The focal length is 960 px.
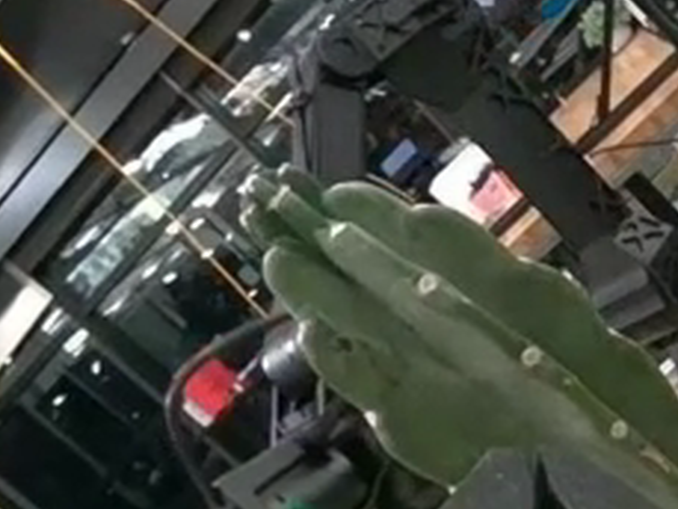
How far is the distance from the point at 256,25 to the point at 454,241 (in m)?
4.399

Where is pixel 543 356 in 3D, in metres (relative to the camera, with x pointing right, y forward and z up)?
(0.053, 0.243, -0.026)

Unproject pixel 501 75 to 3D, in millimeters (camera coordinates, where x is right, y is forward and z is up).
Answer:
(115, 670, 124)

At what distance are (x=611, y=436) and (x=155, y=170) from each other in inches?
178.22

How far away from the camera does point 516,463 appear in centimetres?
9.7

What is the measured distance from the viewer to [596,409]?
0.245 metres

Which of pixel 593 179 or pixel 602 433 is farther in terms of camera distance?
pixel 593 179

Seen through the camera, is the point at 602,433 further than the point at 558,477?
Yes

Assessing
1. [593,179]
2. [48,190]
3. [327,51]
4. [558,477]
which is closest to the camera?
[558,477]

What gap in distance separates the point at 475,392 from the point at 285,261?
61 millimetres

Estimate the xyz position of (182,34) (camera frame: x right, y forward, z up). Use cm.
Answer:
(-69.0, 455.8, 99.3)

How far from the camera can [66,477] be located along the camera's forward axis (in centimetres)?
483.8

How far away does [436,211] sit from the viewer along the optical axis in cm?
26.2

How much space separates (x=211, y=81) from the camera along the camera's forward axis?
4.575 m

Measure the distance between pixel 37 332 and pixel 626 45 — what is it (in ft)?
11.290

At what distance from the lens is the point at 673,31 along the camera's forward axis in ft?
6.583

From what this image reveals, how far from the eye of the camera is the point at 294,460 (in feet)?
1.682

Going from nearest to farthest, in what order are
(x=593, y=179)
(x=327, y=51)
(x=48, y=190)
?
1. (x=327, y=51)
2. (x=593, y=179)
3. (x=48, y=190)

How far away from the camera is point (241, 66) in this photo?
4552 mm

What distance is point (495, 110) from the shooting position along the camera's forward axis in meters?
0.667

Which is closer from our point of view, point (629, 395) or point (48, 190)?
point (629, 395)

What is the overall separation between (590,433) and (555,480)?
164 mm

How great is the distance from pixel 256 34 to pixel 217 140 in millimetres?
518
